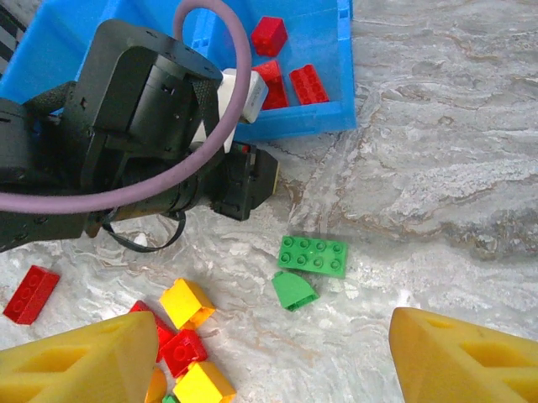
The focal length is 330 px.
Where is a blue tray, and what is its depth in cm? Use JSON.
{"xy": [49, 56], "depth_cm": 49.2}
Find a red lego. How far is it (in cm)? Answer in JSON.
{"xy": [30, 297], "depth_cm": 39.0}
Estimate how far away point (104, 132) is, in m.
0.177
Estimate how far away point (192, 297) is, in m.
0.318
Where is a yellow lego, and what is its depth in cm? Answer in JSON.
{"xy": [186, 302], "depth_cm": 31.8}
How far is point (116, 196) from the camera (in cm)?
14.5
